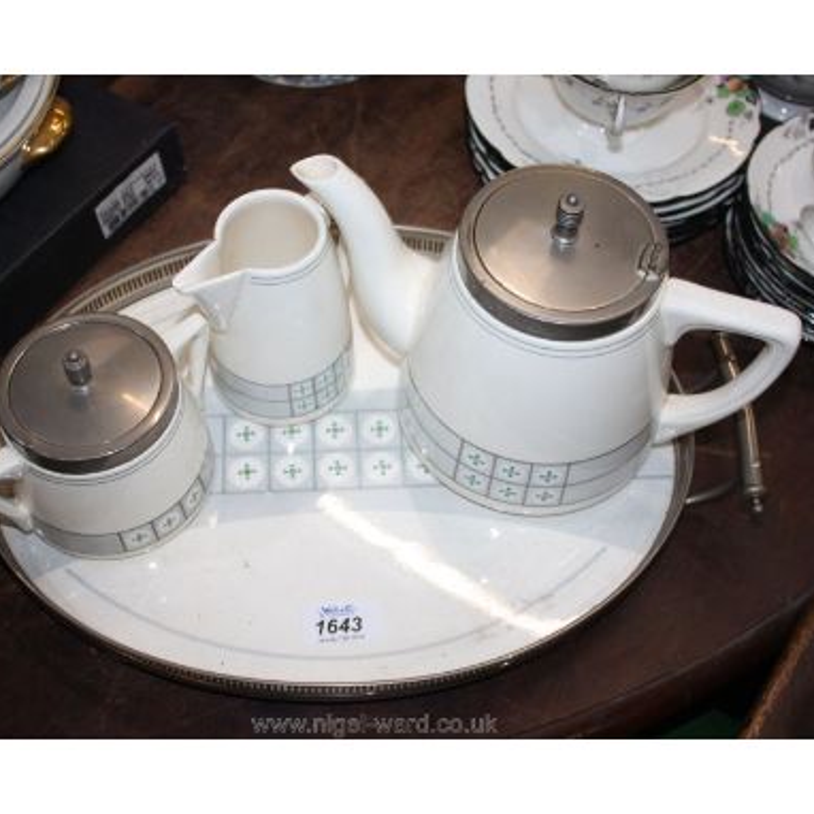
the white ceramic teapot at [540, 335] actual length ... 25.3 centimetres
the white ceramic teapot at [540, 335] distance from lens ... 79.0 centimetres
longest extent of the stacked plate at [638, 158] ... 17.7 centimetres
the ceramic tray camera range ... 91.6 centimetres
